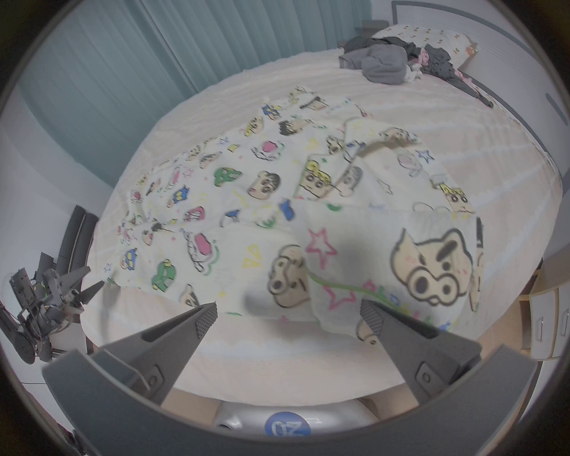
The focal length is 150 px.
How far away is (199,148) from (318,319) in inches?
14.88

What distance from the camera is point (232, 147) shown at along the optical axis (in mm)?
254

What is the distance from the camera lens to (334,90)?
27.4 centimetres

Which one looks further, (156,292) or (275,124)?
(275,124)

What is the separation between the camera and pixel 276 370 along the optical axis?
0.103 m

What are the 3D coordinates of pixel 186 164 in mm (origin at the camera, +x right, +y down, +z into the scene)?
(-208, -136, 277)

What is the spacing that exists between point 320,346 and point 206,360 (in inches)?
4.60

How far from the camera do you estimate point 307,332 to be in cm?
10.8

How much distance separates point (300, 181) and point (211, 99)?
721 mm

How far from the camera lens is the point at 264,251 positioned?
0.448ft

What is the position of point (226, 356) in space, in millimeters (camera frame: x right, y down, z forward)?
(-56, 122, 115)

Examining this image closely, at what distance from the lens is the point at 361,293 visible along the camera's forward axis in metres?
0.094

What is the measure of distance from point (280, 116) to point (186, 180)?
0.212 m

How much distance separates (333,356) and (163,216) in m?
0.309

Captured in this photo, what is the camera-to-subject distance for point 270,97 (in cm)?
33.4

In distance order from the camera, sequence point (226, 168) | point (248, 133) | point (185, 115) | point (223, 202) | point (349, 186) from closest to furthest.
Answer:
point (349, 186), point (223, 202), point (226, 168), point (248, 133), point (185, 115)

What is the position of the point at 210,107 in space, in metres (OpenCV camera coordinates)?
(-0.288, -0.467, 0.460)

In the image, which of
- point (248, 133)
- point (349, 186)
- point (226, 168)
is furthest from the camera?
point (248, 133)

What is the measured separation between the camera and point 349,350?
96 millimetres

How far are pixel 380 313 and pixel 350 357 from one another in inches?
2.31

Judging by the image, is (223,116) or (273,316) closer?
(273,316)

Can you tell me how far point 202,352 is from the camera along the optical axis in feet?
0.395
